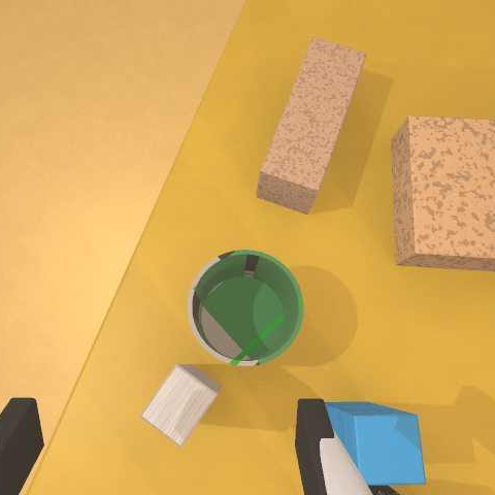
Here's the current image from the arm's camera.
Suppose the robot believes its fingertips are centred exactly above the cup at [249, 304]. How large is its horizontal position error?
~0.043 meters.
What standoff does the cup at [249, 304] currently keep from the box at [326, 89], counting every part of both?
~0.043 meters.
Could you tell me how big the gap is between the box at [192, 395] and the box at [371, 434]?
~0.050 meters.
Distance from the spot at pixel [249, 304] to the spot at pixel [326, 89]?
~0.118 meters.
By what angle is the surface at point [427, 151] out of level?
~0 degrees.
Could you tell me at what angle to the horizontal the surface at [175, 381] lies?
~0 degrees.
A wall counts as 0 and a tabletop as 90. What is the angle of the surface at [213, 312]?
~90 degrees.
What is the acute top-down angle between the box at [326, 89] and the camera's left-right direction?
~70 degrees.
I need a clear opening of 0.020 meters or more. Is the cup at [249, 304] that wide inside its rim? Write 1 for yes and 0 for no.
1
